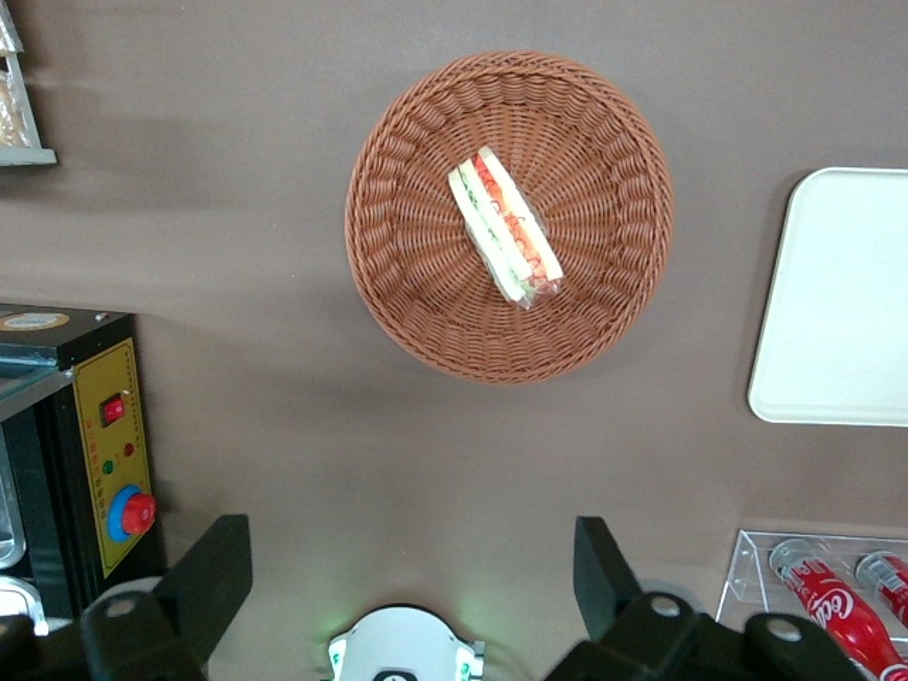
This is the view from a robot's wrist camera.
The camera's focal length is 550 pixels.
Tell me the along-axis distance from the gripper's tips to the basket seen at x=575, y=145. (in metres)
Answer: approximately 0.377 m
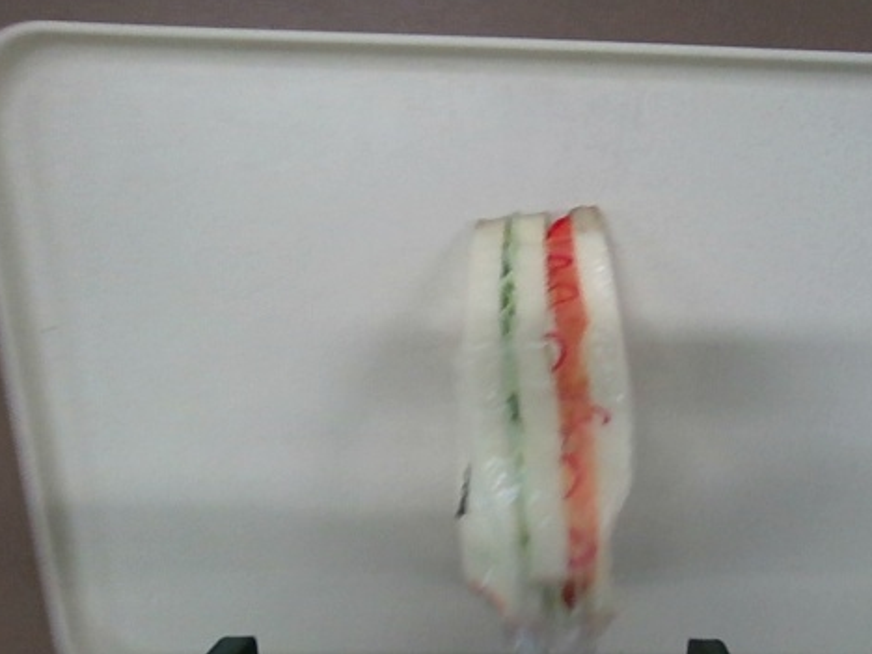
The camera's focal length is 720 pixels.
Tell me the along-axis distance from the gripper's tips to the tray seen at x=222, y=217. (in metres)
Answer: approximately 0.122 m
